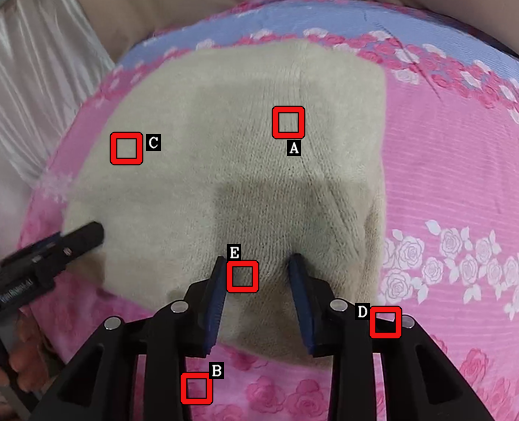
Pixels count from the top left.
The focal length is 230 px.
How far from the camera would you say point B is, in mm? 133
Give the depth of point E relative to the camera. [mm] 106
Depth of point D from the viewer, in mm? 68
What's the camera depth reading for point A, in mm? 113
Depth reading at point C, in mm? 134
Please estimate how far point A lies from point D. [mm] 104
